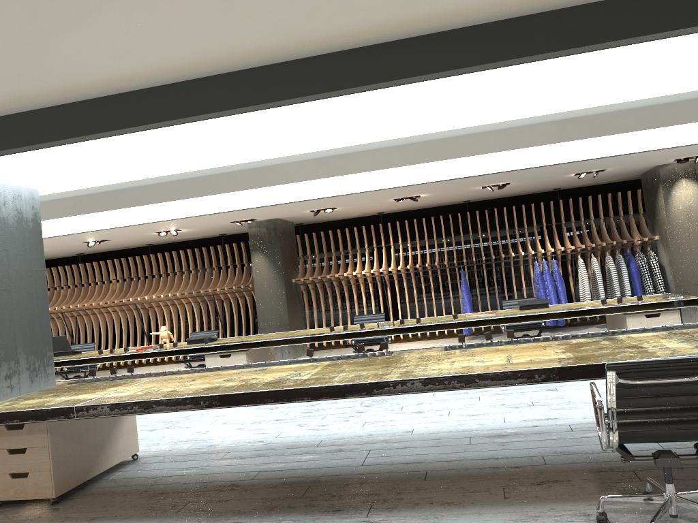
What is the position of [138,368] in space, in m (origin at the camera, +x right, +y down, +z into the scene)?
(-4.63, 2.59, 13.32)

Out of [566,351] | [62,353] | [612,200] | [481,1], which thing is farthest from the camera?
[612,200]

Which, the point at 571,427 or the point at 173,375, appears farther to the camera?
the point at 173,375

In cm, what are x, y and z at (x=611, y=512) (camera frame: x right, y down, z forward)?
(139, 138, 320)

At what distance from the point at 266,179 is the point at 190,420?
289cm

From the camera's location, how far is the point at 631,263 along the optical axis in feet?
35.9

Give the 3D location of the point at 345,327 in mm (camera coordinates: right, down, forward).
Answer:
(-38, 950, 7542)

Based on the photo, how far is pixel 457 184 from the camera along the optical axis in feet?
33.2

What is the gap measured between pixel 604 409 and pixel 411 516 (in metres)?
2.65

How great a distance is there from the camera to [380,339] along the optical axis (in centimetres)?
885

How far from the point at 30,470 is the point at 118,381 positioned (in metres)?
0.99

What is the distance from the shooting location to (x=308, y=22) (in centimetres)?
324

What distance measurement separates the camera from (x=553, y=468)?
3.98 m

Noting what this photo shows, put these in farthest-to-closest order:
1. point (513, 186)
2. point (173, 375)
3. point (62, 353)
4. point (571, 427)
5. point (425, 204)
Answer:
1. point (425, 204)
2. point (513, 186)
3. point (62, 353)
4. point (173, 375)
5. point (571, 427)

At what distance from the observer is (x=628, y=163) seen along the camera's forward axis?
9.88m

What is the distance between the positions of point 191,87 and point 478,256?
1605cm

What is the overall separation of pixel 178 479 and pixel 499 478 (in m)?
2.44

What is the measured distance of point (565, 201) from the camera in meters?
16.7

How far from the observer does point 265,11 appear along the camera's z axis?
10.0ft

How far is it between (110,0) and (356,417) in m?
4.52

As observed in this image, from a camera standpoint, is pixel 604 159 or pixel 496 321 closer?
pixel 496 321

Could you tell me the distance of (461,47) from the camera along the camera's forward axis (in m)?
3.54

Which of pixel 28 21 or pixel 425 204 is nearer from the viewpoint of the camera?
pixel 28 21
